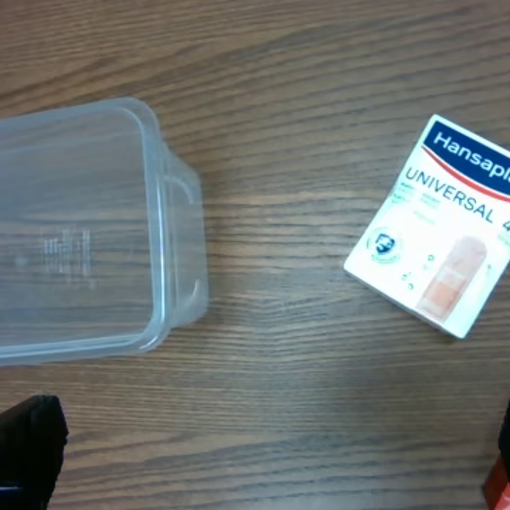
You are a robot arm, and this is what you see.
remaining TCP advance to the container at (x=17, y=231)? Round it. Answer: Still 0.26 metres.
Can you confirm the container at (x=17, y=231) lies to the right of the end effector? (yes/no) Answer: No.
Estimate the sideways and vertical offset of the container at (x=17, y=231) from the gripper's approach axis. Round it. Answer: Move the gripper 0.20 metres left and 0.06 metres down.
